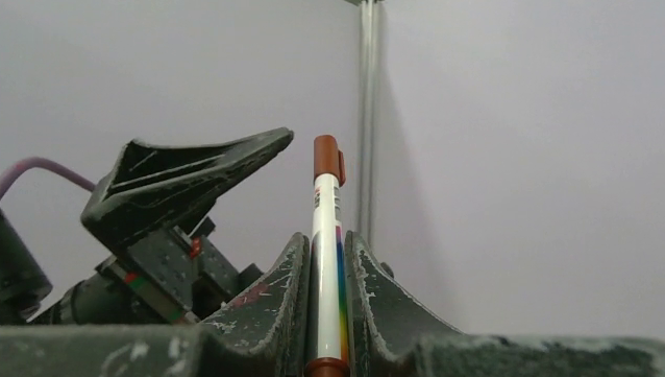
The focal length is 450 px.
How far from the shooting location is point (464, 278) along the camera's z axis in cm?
82.5

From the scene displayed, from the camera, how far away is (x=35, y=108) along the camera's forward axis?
2.099 feet

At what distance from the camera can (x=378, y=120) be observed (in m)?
1.046

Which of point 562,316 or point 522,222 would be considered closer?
point 562,316

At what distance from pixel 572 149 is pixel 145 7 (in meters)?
0.740

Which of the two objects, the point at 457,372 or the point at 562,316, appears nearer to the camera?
the point at 457,372

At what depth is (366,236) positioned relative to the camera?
1.012 m

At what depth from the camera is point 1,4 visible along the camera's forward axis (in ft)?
2.055

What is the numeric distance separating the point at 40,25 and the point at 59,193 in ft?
0.813

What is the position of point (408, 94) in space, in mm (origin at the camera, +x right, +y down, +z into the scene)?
(167, -207, 987)

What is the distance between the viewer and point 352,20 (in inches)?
42.76

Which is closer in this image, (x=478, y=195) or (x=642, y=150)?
(x=642, y=150)

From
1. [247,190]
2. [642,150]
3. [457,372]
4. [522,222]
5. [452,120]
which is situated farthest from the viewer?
[452,120]

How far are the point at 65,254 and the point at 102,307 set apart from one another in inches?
18.96

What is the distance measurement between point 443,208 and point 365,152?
0.247 metres

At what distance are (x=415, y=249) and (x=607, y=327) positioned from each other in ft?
1.210

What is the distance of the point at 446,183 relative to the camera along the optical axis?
0.880m

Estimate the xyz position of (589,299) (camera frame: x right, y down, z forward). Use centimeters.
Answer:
(38.2, 16.4, 65.8)

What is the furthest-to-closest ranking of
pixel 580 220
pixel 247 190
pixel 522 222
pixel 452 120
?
pixel 452 120 → pixel 247 190 → pixel 522 222 → pixel 580 220

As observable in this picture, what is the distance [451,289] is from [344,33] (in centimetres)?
62.7

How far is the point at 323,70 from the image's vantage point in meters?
1.004

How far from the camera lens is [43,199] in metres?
0.618

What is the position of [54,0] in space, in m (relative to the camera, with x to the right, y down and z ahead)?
(-0.414, -0.280, 0.669)
